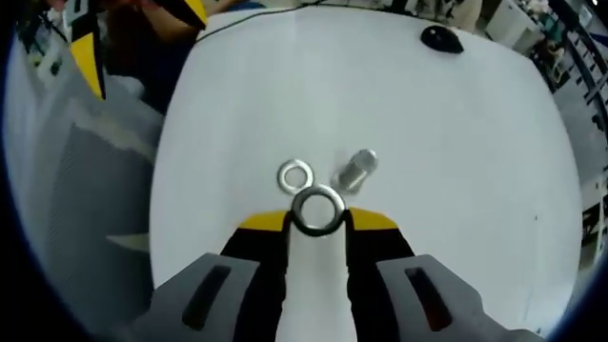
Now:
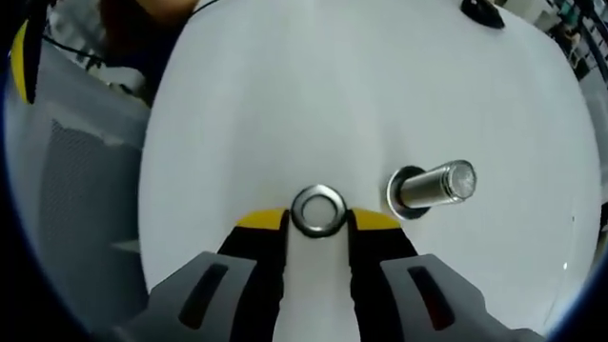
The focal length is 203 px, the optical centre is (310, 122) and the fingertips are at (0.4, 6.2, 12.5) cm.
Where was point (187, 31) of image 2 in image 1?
[192, 56]
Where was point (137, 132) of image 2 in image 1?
[150, 141]
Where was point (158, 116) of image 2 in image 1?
[170, 129]
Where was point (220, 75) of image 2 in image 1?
[222, 97]
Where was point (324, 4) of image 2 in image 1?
[308, 38]
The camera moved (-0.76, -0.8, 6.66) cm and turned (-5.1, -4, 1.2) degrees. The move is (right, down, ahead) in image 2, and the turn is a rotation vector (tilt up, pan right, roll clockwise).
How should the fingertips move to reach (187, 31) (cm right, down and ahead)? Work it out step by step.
Same point in image 1: (192, 56)
Lens distortion: too large to triangulate
Depth by eye ≈ 20.9 cm
Right of the camera ≈ -16.1 cm
Down from the camera ≈ -11.8 cm
From the fingertips = (right, down, depth) - fingertips = (-16.1, -11.8, 20.9) - (0.4, 6.2, 12.5) = (-16.5, -18.0, 8.4) cm
Between the fingers? no
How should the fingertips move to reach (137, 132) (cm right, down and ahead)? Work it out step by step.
Same point in image 1: (150, 141)
Lens distortion: too large to triangulate
Depth by eye ≈ 15.4 cm
Right of the camera ≈ -18.1 cm
Down from the camera ≈ 1.1 cm
From the fingertips = (right, down, depth) - fingertips = (-18.1, 1.1, 15.4) - (0.4, 6.2, 12.5) = (-18.5, -5.1, 2.9) cm
Between the fingers? no
